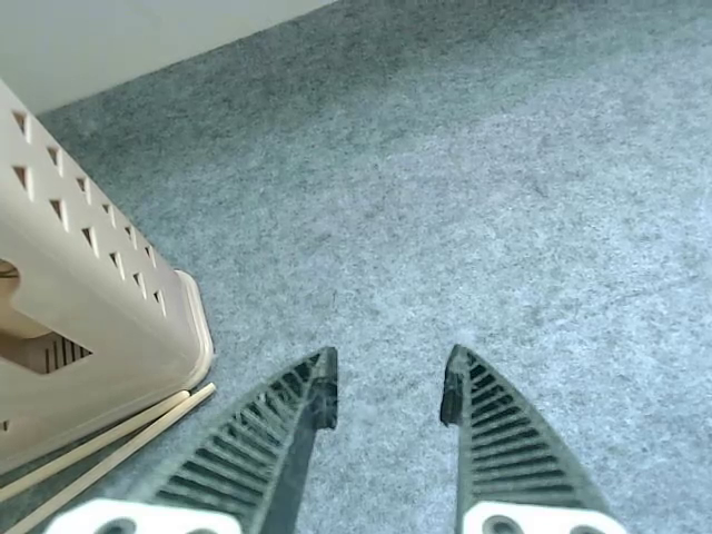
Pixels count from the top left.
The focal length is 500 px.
Q1. Identify whichever of the surface at <668, 506> and the surface at <116, 71> lies farther from the camera.
A1. The surface at <116, 71>.

Q2. Compare the depth of the surface at <376, 500> and the surface at <31, 282>. Which is farther?
A2. The surface at <376, 500>.

Q3. Say the depth of the surface at <437, 368>. A rough figure will do. Don't use digits.
A3. Twenty-three centimetres.

Q4. In this picture, how far from the camera is the surface at <29, 267>? A rough figure will do. Don't use digits.
A4. Fifteen centimetres.

Q5. What is the depth value of the surface at <183, 313>? A rough figure will do. Don't use digits.
A5. Twenty-four centimetres.

